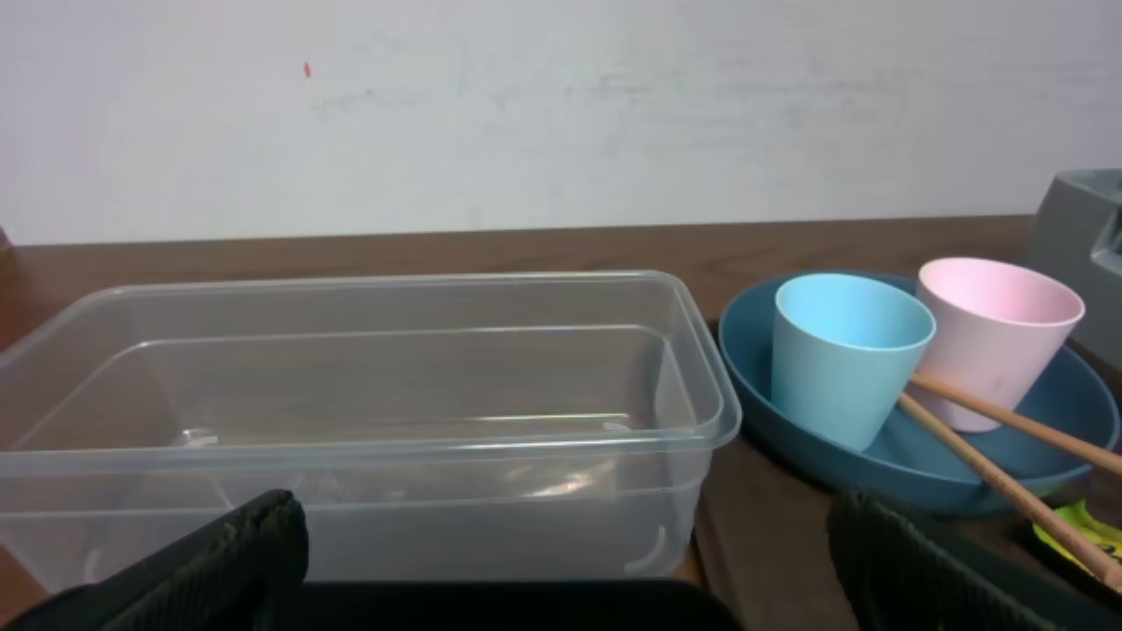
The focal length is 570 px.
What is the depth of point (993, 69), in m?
0.546
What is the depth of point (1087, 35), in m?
0.535
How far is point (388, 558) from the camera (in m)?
0.241
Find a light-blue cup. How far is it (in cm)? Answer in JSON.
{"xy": [854, 326], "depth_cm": 32.4}
